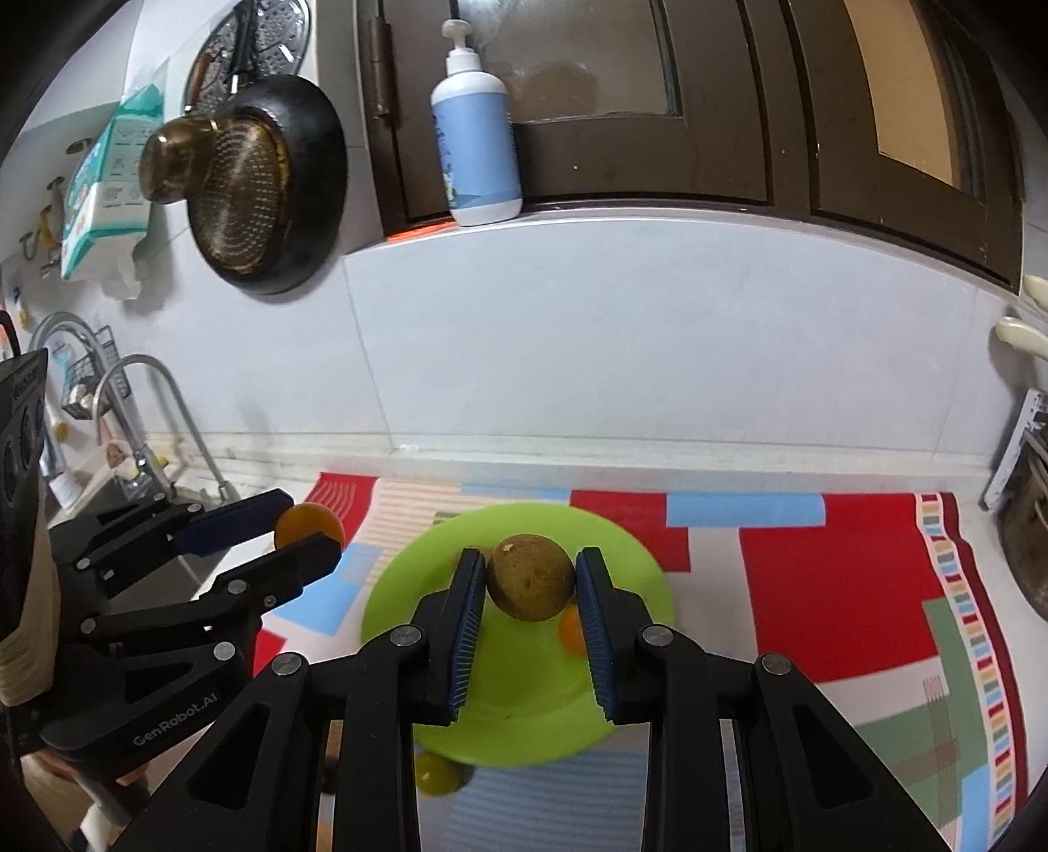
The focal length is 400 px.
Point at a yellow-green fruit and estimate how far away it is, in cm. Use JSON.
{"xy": [438, 774], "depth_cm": 16.2}
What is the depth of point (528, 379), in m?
0.329
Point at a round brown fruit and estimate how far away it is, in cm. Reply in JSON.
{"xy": [531, 587], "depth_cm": 10.6}
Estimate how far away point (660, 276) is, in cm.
25.7
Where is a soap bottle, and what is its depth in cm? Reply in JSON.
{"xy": [479, 145], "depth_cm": 23.1}
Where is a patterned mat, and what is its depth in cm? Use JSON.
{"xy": [839, 590], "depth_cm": 23.4}
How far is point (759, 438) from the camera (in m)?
0.310
